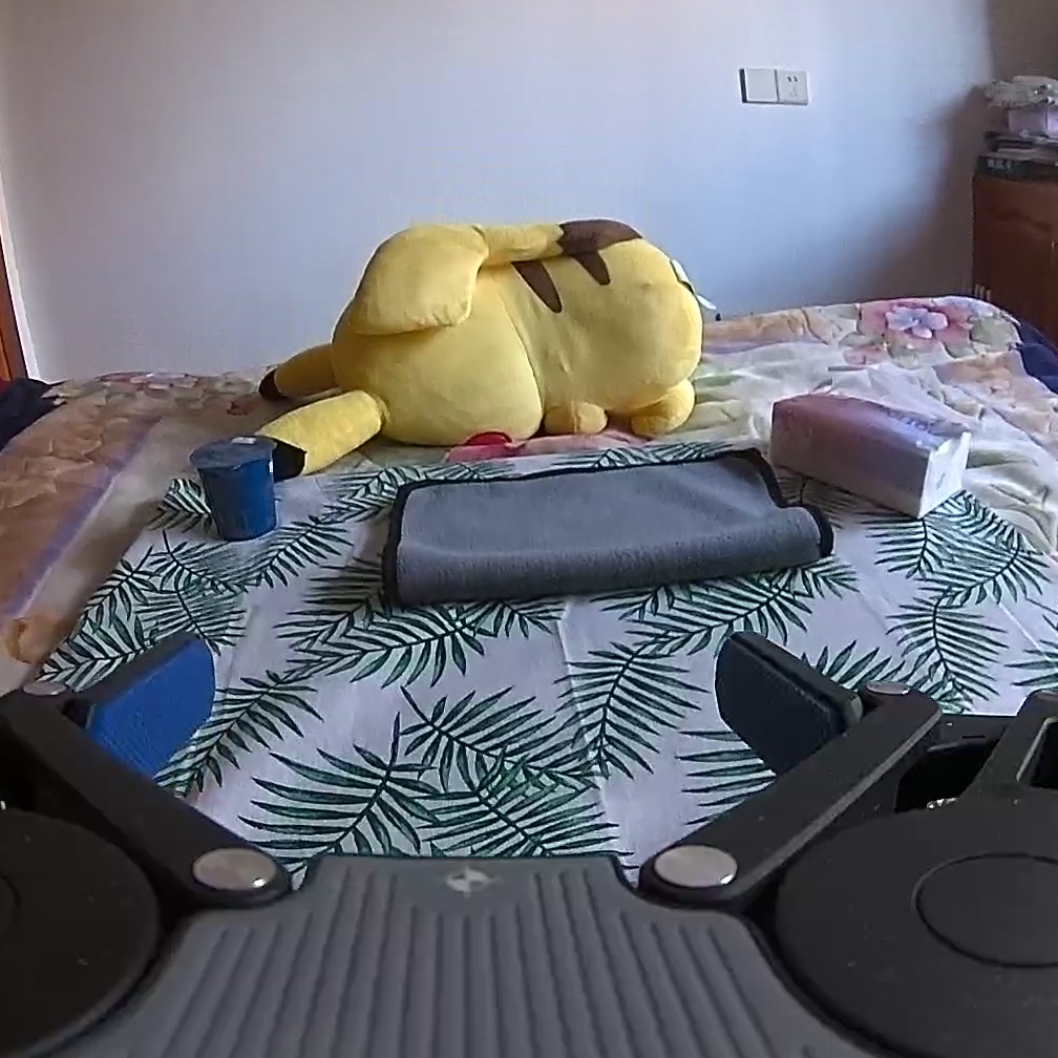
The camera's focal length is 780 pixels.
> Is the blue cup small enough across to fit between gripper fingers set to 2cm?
no
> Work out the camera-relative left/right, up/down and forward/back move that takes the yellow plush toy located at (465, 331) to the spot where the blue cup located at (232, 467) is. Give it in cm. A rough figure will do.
16cm to the left, 12cm down, 18cm back
